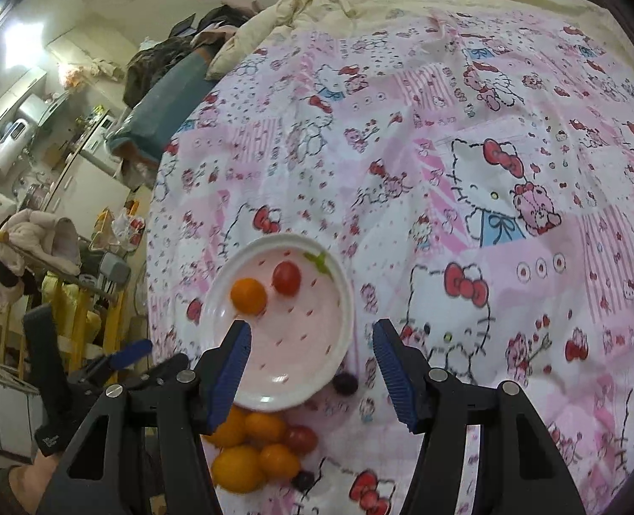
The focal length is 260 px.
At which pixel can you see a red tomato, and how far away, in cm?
[286, 277], 28.2 cm

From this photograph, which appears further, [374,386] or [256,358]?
[256,358]

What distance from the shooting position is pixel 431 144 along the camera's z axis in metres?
0.274

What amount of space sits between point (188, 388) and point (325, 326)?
197 mm

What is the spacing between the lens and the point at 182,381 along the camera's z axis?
0.229 ft

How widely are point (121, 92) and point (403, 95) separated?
10.187 ft

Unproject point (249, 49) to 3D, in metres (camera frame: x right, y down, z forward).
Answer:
(-0.200, -0.634, 0.587)

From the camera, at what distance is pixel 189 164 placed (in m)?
0.431

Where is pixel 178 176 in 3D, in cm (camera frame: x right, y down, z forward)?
(-26.1, -15.3, 42.7)

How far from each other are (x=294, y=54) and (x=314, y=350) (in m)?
0.582

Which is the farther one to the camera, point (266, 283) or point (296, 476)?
point (266, 283)

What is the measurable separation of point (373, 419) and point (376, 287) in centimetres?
12.5

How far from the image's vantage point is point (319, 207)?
31.0 centimetres

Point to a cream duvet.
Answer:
[304,7]

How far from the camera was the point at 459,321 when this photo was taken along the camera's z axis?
0.188 metres

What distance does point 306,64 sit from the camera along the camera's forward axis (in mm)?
404

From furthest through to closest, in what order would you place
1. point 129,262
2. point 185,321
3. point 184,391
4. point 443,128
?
point 129,262 → point 185,321 → point 443,128 → point 184,391

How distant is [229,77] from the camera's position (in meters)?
0.472

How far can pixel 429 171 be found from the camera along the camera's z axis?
10.26 inches
